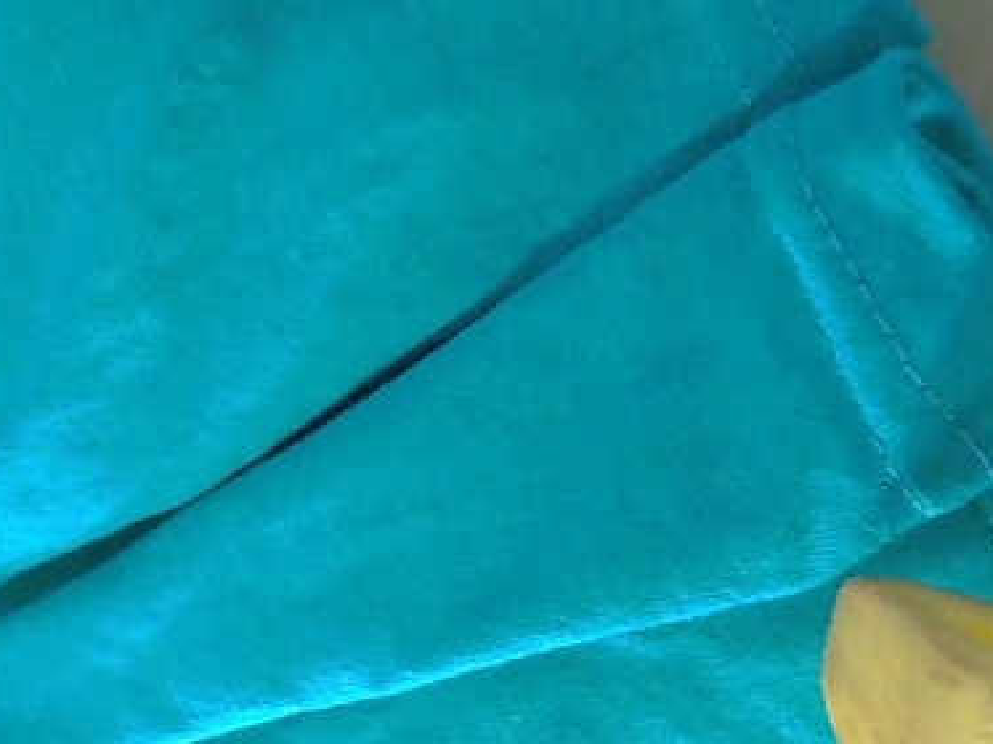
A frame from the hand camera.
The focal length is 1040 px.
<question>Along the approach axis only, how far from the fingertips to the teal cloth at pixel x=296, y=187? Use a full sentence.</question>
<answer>The remaining forward travel before the fingers are even with the teal cloth is 5.2 cm.</answer>
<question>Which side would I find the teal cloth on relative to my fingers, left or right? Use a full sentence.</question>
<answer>Compared with the jaws, the teal cloth is off to the left.</answer>
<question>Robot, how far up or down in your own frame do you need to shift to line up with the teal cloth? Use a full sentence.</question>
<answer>In the gripper frame, the vertical correction needed to align with the teal cloth is 2.3 cm up.</answer>
